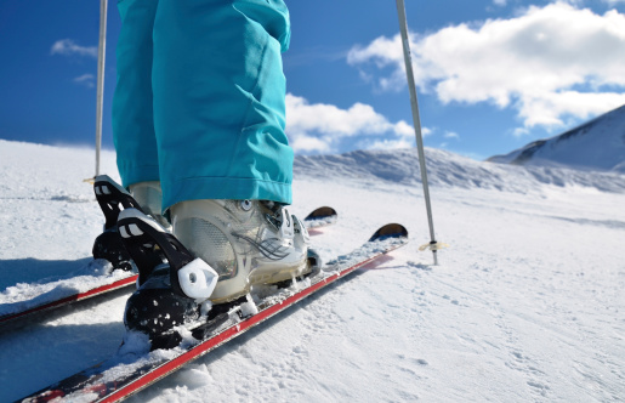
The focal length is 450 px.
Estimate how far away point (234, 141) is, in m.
0.62
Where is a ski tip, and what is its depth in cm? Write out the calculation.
Position in the image: (390, 232)
Endpoints: (369, 239), (407, 230)
Size in the image = sqrt((407 - 369)^2 + (239 - 230)^2) = 39 px
True size: about 12.5 cm
Distance = focal length * true size / size in the image = 450 * 12.5 / 39 = 144.2 cm
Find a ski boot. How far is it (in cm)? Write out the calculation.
Position in the image: (243, 243)
Endpoints: (172, 221), (310, 266)
Size in the image = sqrt((310 - 172)^2 + (266 - 221)^2) = 145 px
True size: about 21.4 cm
Distance = focal length * true size / size in the image = 450 * 21.4 / 145 = 66.4 cm
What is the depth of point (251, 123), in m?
0.63
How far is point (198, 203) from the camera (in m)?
0.64
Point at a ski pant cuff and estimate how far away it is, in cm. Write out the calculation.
Position in the image: (225, 189)
Endpoints: (163, 189), (290, 189)
Size in the image = 290 - 163 = 127 px
True size: about 17.6 cm
Distance = focal length * true size / size in the image = 450 * 17.6 / 127 = 62.4 cm
